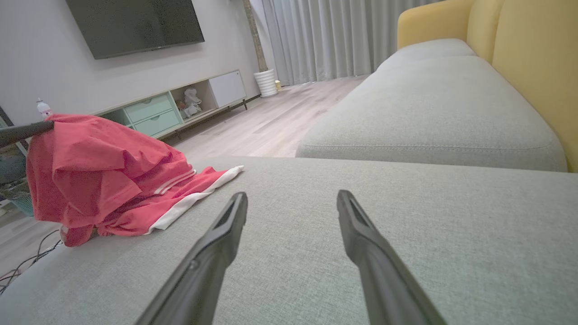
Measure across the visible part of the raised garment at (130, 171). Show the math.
Physical size ≈ 16.8 cm
Endpoints: (109, 234), (144, 134)
Apparent size = sqrt((144 - 109)^2 + (234 - 134)^2) = 106 px
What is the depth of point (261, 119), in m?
2.333
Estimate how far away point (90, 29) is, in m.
1.669
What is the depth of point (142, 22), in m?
1.994
